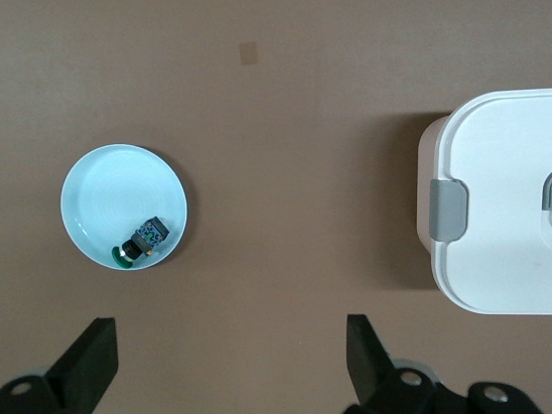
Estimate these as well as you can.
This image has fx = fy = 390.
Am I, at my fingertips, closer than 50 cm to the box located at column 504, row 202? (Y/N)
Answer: Y
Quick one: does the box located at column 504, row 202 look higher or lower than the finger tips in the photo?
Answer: higher
